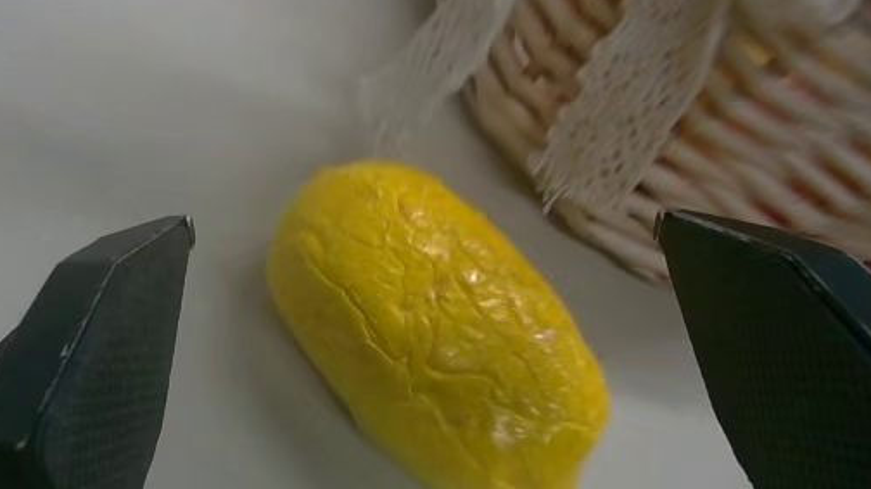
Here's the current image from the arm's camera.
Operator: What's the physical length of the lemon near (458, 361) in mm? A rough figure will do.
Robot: 78
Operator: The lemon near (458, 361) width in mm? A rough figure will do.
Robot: 46
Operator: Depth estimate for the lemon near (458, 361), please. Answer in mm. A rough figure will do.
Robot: 123
